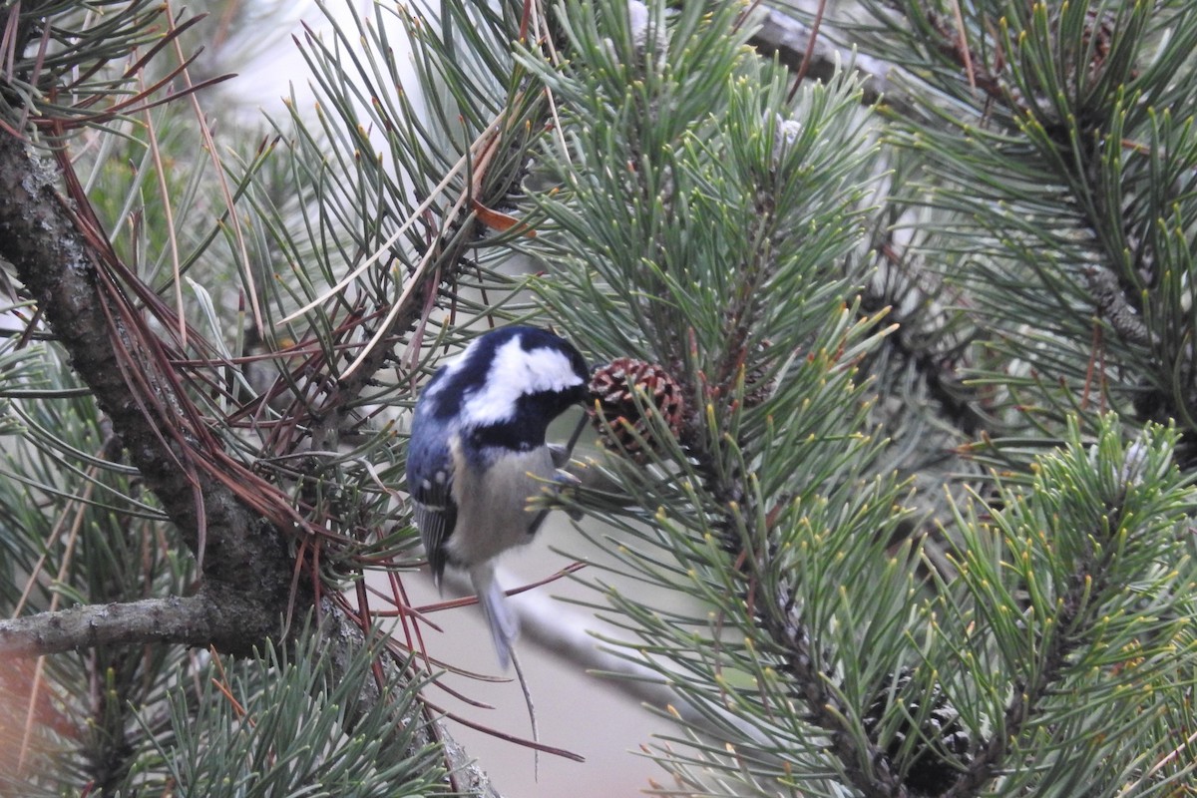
[request] Please tell me the depth of the coal tit as seen from the camera.
[reply] Estimated at 43.8cm.
[request] Tell me the distance from the camera to the pine cone at pixel 626,410.
[reply] About 33.6cm from the camera.
[request] what is distance between the coal tit at pixel 489,456 and the pine cone at pixel 626,410
[reply] Estimated: 11.0cm.
[request] Is point 101,554 nearer than 110cm to the camera or not? Reply YES or NO.
[reply] YES
[request] Please verify whether the lens is less than 80cm from point 263,602. Reply YES or NO.
[reply] YES
